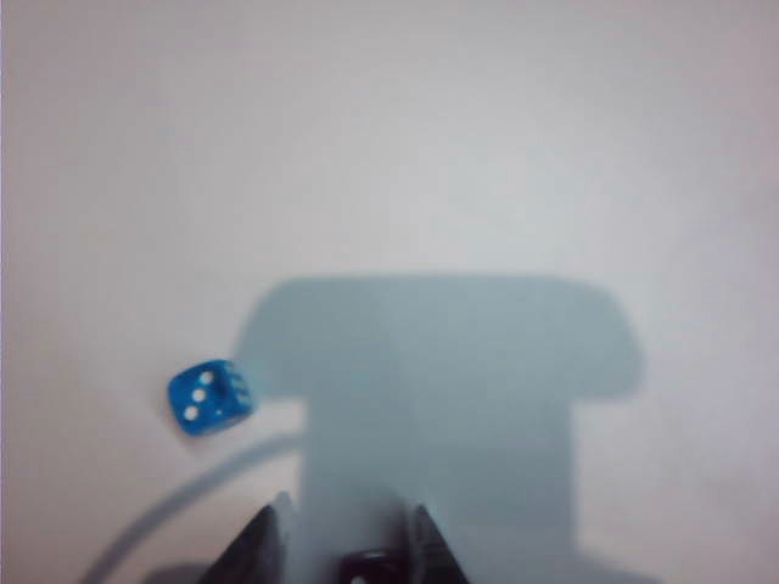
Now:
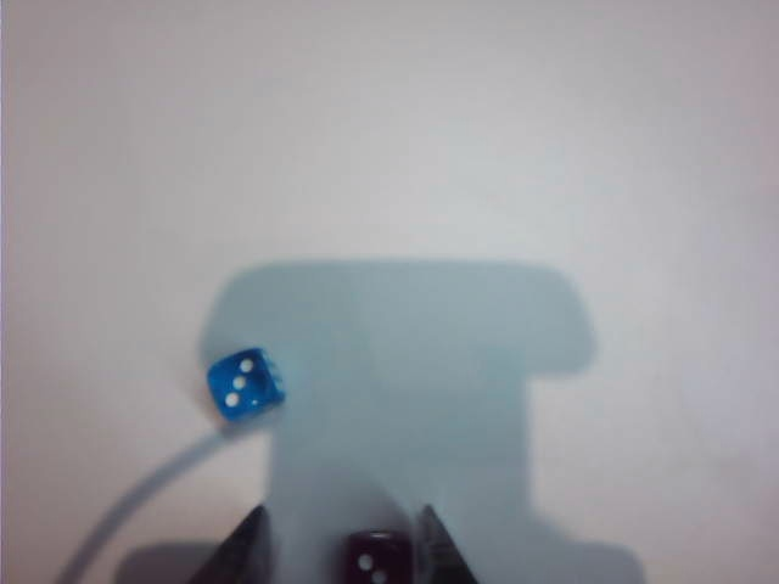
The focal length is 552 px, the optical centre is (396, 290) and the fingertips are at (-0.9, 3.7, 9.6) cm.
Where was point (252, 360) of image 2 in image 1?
[213, 373]
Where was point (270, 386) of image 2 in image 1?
[231, 399]
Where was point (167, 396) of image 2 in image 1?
[132, 408]
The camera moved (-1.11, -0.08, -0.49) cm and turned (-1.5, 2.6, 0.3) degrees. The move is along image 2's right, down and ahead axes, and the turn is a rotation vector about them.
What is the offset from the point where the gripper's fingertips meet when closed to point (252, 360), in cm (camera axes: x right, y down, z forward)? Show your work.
Same point in image 1: (213, 373)
Lens distortion: small
Corrected for the turn = (213, 373) rotated by (1.5, -2.6, -0.3) degrees = (186, 361)
Parallax in x = 186 − 252 = -66 px
Pixels from centre = 186 − 396 = -210 px
Depth = (focal length × move right − pixels from centre × move ahead) / parallax = (552 × (-1.11) − (-210) × (-0.49)) / (-66) = (-612.72 − 102.9) / (-66) = -715.62 / (-66) = 10.8 cm
Right of the camera = (x − centre x) × depth / focal length = (252 − 396) × 10.8 / 552 = -2.8 cm
Down from the camera = (y − centre y) × depth / focal length = (360 − 290) × 10.8 / 552 = 1.4 cm
Offset = (right, down, depth) − fingertips = (-2.8, 1.4, 10.8) − (-0.9, 3.7, 9.6) = (-1.9, -2.3, 1.2) cm
Between the fingers? no
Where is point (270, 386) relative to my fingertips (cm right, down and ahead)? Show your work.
Same point in image 1: (231, 399)
Lens distortion: small
Corrected for the turn = (231, 399) rotated by (1.5, -2.6, -0.3) degrees = (205, 386)
Parallax in x = 205 − 270 = -65 px
Pixels from centre = 205 − 396 = -191 px
Depth = (focal length × move right − pixels from centre × move ahead) / parallax = (552 × (-1.11) − (-191) × (-0.49)) / (-65) = (-612.72 − 93.59) / (-65) = -706.31 / (-65) = 10.9 cm
Right of the camera = (x − centre x) × depth / focal length = (270 − 396) × 10.9 / 552 = -2.5 cm
Down from the camera = (y − centre y) × depth / focal length = (386 − 290) × 10.9 / 552 = 1.9 cm
Offset = (right, down, depth) − fingertips = (-2.5, 1.9, 10.9) − (-0.9, 3.7, 9.6) = (-1.6, -1.8, 1.3) cm
Between the fingers? no
